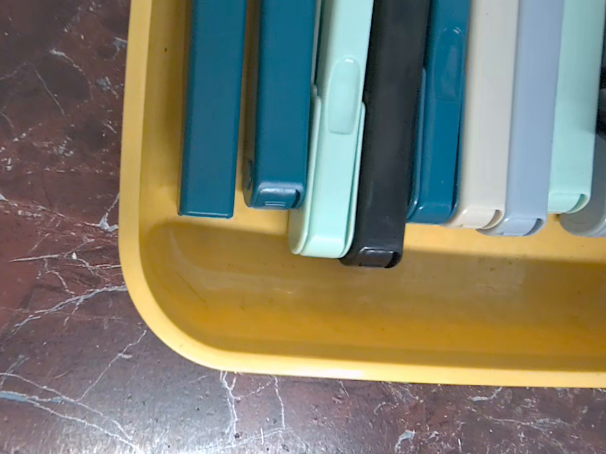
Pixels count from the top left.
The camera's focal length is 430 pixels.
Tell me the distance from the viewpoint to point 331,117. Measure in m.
Close to 0.226 m.
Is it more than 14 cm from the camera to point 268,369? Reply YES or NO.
YES
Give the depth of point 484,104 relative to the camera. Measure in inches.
That's 10.1 in.
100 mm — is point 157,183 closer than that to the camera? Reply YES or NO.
NO
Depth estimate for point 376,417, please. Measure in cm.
About 28.6 cm.
